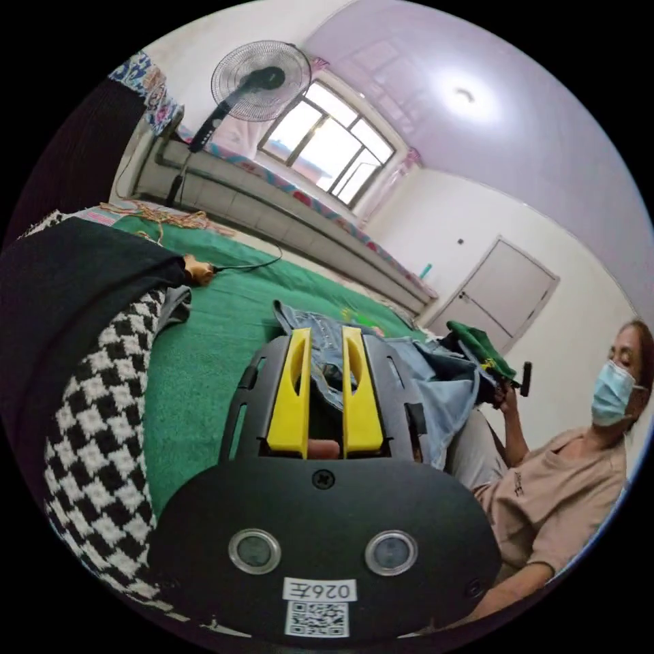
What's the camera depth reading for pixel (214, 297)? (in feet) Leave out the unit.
1.2
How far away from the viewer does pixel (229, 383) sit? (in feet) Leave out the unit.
0.8
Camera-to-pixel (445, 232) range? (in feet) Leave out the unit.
8.9
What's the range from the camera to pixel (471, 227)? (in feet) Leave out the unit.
7.9
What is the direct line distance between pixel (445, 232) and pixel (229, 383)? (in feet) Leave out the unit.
12.3
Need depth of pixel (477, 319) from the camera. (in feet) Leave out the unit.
7.5
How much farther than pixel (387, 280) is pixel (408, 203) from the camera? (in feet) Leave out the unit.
3.8
